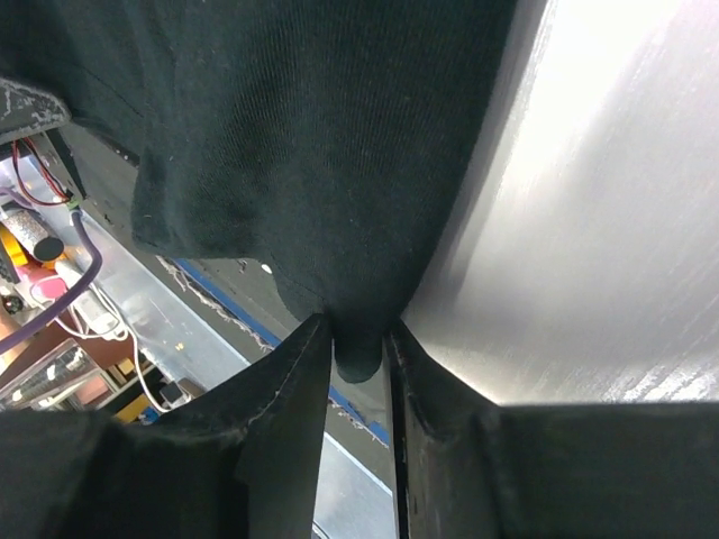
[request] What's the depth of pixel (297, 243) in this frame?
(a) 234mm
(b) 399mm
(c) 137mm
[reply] c
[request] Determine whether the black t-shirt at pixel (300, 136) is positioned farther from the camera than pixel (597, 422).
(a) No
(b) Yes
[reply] b
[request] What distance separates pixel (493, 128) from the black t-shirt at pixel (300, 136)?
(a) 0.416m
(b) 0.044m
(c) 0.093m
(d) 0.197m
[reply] b
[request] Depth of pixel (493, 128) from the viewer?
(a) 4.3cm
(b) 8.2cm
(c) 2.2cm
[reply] b
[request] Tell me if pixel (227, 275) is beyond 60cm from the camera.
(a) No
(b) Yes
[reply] a
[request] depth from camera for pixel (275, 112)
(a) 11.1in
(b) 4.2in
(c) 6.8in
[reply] b
